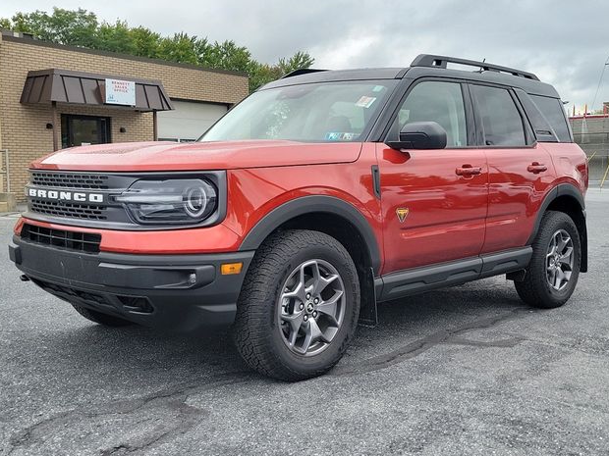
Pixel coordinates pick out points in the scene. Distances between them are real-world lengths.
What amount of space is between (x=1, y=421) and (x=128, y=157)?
1401mm

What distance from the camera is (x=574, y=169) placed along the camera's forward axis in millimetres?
5746

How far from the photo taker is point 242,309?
3401mm

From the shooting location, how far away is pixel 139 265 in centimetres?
315

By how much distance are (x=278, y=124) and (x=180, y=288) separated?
1.73m

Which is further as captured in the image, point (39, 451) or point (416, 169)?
point (416, 169)

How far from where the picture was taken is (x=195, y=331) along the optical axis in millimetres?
3349

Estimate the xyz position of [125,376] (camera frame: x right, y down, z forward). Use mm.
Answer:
(-1016, 840, 3733)

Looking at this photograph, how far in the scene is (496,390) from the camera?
3.51 meters

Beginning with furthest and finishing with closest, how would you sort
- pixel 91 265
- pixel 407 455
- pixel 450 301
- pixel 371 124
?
pixel 450 301
pixel 371 124
pixel 91 265
pixel 407 455

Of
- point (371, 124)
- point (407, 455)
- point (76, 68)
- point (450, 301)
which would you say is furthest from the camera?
point (76, 68)

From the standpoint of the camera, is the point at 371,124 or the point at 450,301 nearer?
the point at 371,124

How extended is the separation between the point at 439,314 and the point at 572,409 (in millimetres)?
2070

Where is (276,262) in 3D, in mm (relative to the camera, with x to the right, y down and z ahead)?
(-146, 180, 3444)

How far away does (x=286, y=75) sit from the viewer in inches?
207

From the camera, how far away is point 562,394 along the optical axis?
3485 mm

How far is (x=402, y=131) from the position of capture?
13.2 feet

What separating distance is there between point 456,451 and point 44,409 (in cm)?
196

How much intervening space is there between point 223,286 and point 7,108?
1689 centimetres

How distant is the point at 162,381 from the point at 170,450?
897mm

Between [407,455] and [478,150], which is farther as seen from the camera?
[478,150]

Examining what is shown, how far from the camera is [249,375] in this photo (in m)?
3.75

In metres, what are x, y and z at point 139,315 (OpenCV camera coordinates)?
(-0.83, 0.44, 3.32)
